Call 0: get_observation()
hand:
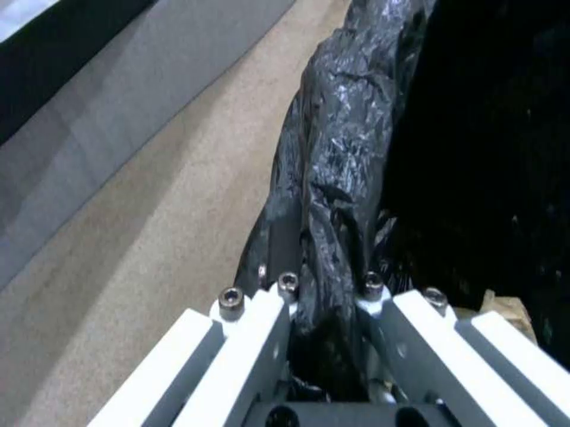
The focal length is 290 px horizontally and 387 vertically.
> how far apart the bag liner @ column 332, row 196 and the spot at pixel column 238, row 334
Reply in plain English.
Roughly 4.8 centimeters.
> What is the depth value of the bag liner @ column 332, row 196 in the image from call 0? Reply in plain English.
The depth is 10.2 centimeters.
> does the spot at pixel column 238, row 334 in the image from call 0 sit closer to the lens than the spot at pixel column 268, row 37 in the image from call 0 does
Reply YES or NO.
YES
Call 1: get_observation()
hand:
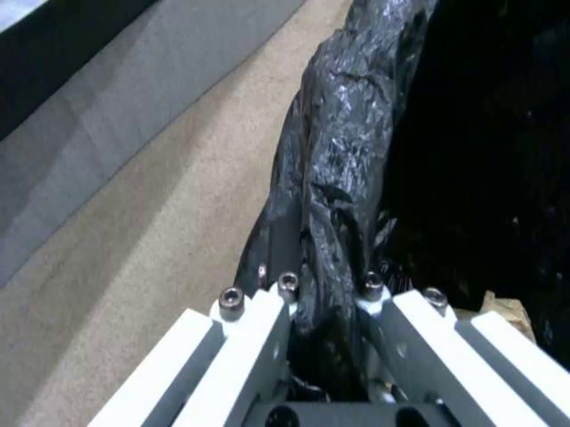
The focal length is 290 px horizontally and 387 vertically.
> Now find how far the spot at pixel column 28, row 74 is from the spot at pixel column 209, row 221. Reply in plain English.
I'd say 26.0 centimeters.
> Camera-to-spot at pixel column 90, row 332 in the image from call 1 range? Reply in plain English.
It's about 39.5 centimeters away.
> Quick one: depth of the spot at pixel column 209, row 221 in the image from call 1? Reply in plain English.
Somewhere near 48.0 centimeters.
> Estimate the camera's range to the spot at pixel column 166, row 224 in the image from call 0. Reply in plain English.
Roughly 48.6 centimeters from the viewpoint.
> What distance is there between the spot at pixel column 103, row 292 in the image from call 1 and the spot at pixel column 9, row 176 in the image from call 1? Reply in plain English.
Straight line: 15.9 centimeters.
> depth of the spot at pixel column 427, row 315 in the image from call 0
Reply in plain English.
Around 8.0 centimeters.
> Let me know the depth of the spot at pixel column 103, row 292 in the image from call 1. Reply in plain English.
That's 42.0 centimeters.
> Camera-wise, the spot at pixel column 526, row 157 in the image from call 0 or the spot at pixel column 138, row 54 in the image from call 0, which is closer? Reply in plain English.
The nearer one is the spot at pixel column 526, row 157 in the image from call 0.
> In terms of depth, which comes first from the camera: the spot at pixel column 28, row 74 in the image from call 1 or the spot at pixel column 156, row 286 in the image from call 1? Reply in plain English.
Looks like the spot at pixel column 28, row 74 in the image from call 1.
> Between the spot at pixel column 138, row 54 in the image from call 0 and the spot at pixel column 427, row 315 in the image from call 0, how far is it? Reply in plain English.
51.8 centimeters or so.
